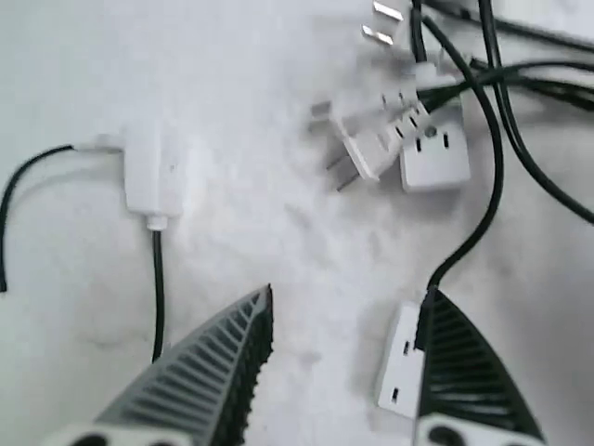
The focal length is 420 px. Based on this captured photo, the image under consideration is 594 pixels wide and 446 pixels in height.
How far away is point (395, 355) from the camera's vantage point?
19.6 centimetres

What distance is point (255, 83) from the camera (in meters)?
0.204

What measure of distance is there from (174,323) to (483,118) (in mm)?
178

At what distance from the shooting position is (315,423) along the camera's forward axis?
0.206 meters

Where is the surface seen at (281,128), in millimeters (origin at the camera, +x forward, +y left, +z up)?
(204, 3, 43)

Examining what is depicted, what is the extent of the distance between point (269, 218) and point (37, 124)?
142mm

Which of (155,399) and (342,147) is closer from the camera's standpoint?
(155,399)

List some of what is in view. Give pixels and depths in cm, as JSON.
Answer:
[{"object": "small white outlet socket", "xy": [400, 359], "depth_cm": 19.6}, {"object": "white connector", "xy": [148, 173], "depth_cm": 19.8}]

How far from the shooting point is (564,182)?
0.599 ft

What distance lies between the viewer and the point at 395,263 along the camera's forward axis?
196mm

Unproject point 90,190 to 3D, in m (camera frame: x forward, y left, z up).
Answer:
(0.230, 0.107, 0.015)

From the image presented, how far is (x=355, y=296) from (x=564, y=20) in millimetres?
149

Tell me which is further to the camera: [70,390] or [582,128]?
[70,390]

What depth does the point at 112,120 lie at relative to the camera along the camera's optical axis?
223mm

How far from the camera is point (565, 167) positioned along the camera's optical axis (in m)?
0.182

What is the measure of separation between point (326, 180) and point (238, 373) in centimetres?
11.9

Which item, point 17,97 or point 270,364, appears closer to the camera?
point 270,364

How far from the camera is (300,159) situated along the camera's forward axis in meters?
0.203
